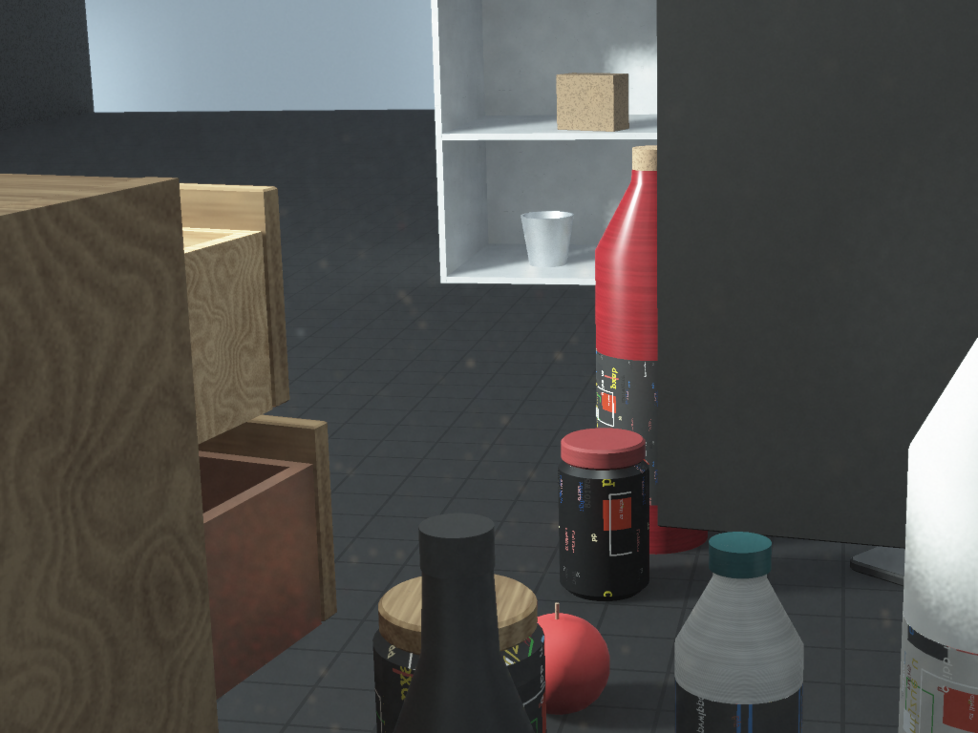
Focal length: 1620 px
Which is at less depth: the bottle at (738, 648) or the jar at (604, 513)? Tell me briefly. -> The bottle.
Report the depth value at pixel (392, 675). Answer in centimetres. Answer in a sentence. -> It's about 76.5 cm away.
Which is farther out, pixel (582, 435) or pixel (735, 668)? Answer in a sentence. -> It's pixel (582, 435).
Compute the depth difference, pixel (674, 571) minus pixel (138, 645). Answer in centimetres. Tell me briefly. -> Something like 60.3 cm.
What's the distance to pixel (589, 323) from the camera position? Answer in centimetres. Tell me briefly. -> 209.1 cm from the camera.
